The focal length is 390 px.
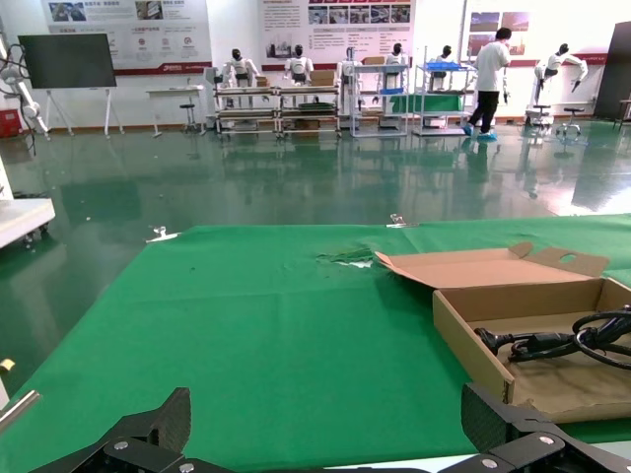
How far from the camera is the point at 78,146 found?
5.249 meters

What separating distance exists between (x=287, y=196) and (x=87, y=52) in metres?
4.016

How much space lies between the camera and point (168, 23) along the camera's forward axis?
5571 millimetres

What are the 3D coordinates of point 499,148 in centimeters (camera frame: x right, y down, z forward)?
(231.6, -107.2, 477.4)

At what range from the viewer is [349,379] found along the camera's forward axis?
44.1 centimetres

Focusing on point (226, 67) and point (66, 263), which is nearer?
point (66, 263)

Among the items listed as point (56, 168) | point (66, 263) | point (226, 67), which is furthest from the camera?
point (226, 67)

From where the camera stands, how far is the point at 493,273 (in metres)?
0.624

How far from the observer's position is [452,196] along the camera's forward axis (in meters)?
3.335

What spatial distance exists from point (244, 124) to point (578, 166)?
4.345m

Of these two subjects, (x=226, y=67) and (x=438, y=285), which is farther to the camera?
(x=226, y=67)

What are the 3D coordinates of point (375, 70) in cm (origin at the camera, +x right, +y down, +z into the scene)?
(85.2, -224.5, 526.9)

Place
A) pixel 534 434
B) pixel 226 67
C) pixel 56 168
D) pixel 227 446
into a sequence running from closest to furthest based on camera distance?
pixel 534 434 < pixel 227 446 < pixel 56 168 < pixel 226 67

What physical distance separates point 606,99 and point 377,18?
147.42 inches

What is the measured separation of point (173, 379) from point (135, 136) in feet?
20.034

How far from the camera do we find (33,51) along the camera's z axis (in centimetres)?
517.5

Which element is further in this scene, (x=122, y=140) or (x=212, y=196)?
(x=122, y=140)

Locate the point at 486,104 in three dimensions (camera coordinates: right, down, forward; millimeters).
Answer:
(2293, -1712, 5071)

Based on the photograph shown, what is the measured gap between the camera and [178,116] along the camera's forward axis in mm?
6012

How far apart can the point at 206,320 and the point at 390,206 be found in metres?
2.721

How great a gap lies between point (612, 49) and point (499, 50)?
244.2 centimetres

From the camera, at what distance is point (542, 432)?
0.122 metres

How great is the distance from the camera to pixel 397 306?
0.566 metres
